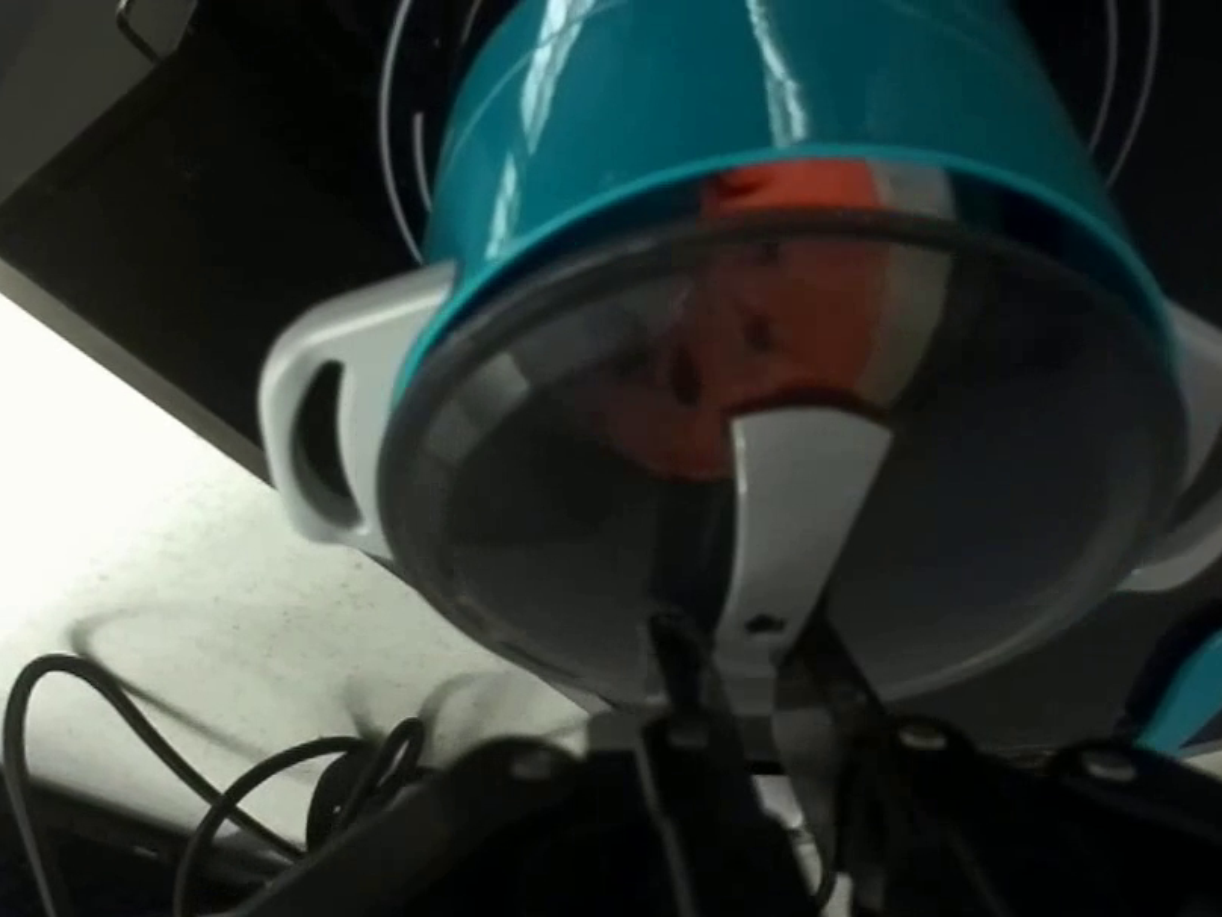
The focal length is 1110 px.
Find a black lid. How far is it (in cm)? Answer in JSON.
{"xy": [885, 315], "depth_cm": 12.7}
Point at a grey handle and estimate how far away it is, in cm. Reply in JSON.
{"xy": [354, 335], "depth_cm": 14.6}
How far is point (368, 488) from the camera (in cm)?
17.1
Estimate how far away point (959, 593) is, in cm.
16.6
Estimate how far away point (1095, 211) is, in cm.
13.1
